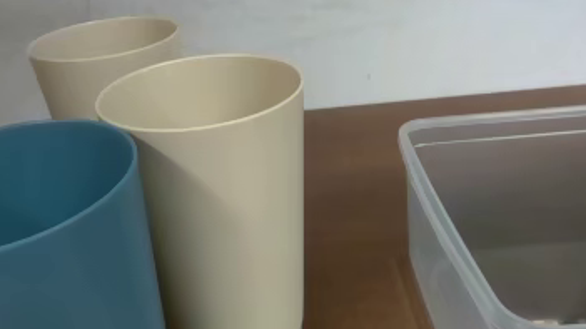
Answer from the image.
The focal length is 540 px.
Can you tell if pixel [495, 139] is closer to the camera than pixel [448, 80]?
Yes
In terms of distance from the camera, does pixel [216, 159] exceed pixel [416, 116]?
No
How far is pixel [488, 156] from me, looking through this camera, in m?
0.359 metres
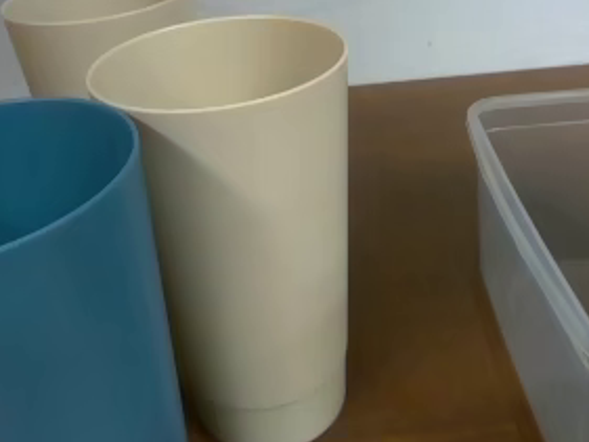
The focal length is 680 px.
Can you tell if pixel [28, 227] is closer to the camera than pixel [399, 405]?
Yes
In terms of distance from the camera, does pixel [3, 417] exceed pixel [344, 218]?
No
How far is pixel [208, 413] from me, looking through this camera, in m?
0.305 metres
